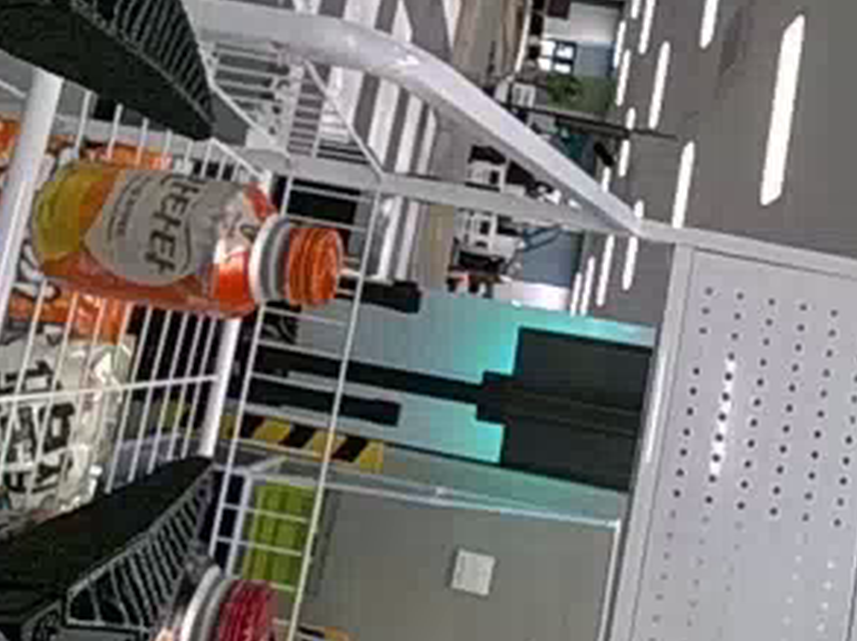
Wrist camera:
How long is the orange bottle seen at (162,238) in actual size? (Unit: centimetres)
13.6 centimetres.

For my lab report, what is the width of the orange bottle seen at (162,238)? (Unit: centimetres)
5.8 centimetres.

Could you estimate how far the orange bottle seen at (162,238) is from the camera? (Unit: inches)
10.5 inches.

